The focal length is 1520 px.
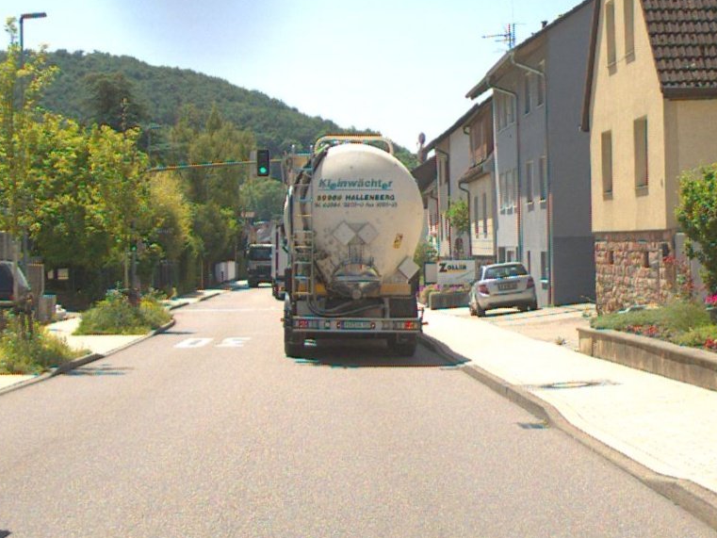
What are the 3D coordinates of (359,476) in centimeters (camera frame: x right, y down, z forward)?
(1, 147, 1137)

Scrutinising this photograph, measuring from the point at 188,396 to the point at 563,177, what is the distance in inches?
1031

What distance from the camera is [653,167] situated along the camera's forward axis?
30.2 m

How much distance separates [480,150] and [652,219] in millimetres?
32002

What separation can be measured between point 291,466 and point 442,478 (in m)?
1.30

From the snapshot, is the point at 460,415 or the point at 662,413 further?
the point at 460,415

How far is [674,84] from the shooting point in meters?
28.7

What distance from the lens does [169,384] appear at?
21848 millimetres

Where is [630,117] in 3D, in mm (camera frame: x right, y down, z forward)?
(5857, -3112, 32433)

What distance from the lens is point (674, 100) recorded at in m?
29.1

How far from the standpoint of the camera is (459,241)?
231 feet

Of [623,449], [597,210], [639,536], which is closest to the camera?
[639,536]

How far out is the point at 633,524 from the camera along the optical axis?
29.9 ft

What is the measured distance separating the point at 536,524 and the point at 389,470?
9.06ft

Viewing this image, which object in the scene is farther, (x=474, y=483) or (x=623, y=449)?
(x=623, y=449)

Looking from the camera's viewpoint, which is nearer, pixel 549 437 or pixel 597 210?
pixel 549 437

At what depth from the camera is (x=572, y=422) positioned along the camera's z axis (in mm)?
15110

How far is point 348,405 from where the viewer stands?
17.7 meters

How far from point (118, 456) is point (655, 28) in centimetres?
1947

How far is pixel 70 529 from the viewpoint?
9.18 m

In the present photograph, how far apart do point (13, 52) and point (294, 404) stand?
11540mm

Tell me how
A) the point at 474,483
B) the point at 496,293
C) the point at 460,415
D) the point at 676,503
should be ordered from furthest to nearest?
the point at 496,293 > the point at 460,415 > the point at 474,483 > the point at 676,503

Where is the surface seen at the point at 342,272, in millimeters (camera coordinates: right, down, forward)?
(-264, 66, 26622)
